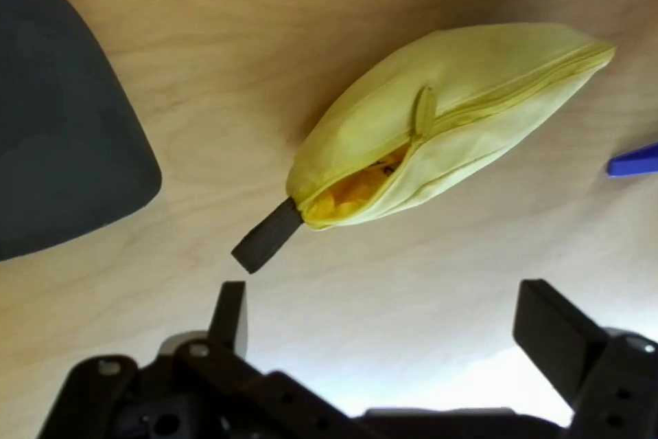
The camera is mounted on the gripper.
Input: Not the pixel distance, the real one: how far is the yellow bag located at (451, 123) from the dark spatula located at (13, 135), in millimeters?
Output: About 203 mm
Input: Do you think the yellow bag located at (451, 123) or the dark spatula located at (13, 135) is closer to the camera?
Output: The dark spatula
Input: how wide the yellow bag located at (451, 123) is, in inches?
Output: About 3.1 in
